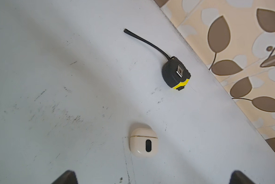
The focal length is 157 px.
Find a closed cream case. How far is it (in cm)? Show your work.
Position in the image: (143, 143)
Endpoints: (129, 142), (157, 142)
Size in the image = 157 - 129 = 28 px
Physical size: about 5.1 cm
Depth = focal length * physical size / size in the image = 157 * 5.1 / 28 = 28.6 cm
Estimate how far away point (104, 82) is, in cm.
28.0
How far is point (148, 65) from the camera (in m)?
0.369
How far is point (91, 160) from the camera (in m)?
0.223
